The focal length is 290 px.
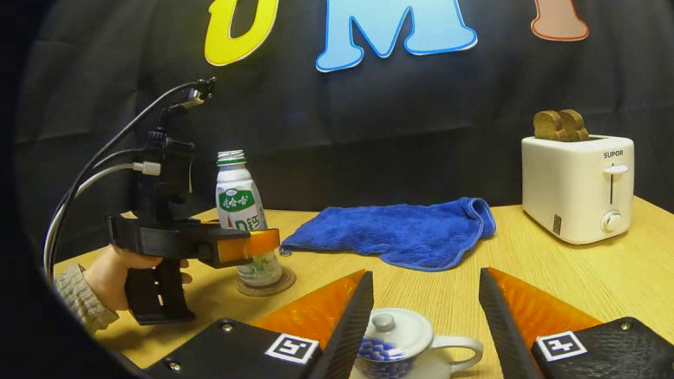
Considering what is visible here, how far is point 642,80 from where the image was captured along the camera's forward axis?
270mm

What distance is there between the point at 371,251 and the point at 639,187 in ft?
2.040

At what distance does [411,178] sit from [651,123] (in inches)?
23.45

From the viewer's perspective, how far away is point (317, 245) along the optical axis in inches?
18.68

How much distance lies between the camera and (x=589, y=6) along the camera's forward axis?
294mm

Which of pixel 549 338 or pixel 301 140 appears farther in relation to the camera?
pixel 301 140

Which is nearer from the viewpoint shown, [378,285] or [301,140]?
[378,285]

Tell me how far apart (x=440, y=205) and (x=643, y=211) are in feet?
1.342

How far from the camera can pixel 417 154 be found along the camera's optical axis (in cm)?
57.0

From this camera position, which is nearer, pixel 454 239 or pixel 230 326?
pixel 230 326

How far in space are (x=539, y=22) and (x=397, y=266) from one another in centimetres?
63.5

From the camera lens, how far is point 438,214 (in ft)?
1.574

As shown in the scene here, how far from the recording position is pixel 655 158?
288 mm

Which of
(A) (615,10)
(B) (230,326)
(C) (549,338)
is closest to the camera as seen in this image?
(C) (549,338)

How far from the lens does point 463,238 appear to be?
39.0 cm

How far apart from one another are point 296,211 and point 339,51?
1.525 ft

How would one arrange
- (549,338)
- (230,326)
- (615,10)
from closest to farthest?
(549,338) < (230,326) < (615,10)

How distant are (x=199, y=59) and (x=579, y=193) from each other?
100.4cm

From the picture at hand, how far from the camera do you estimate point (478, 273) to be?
307 millimetres

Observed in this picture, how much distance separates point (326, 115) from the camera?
62.3cm

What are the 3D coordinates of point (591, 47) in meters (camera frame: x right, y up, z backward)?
(0.542, 0.356, -0.336)

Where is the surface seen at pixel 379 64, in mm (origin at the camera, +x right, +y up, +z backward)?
(80, 305, -540)

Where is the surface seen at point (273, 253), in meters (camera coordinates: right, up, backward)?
(-0.093, -0.101, -0.375)
